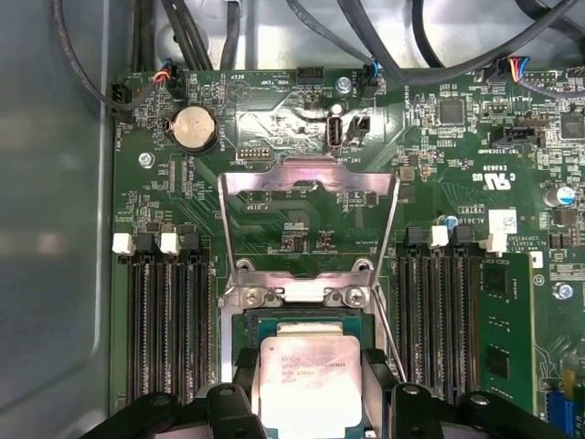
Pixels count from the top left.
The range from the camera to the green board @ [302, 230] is 170 mm.
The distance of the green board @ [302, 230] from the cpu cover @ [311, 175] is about 26 mm.
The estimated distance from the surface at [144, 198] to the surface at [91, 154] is 29 mm.
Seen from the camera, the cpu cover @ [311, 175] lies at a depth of 171 mm.
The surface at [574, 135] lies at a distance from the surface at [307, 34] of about 140 mm.
